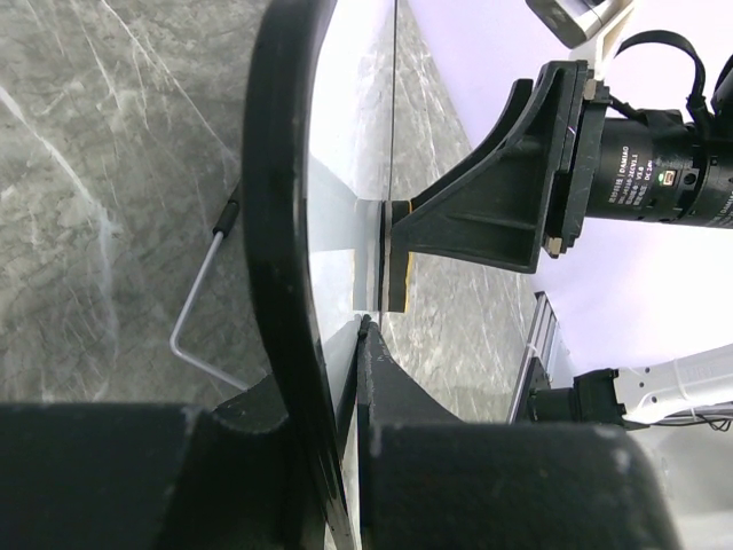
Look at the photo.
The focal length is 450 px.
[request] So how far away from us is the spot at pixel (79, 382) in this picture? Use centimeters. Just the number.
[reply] 22.1
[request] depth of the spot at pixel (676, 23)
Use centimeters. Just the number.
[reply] 61.3
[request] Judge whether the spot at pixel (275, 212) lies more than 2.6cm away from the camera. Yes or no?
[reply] Yes
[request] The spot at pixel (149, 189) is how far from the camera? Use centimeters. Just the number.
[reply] 27.5
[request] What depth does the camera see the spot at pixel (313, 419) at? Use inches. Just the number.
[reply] 2.8
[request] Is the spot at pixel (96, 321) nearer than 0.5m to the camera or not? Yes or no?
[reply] Yes
